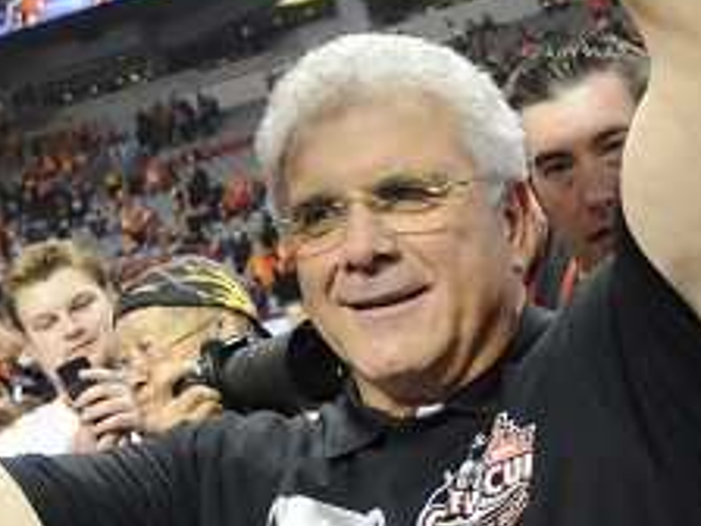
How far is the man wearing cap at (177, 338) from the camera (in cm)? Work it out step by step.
Edges: (166, 262), (214, 414)
True size: about 21.6 cm
Size in pixels = sqrt((214 - 166)^2 + (414 - 262)^2) = 159 px
Focal length: about 1620 px
Distance from the camera = focal length * true size / size in pixels = 1620 * 21.6 / 159 = 220.1 cm
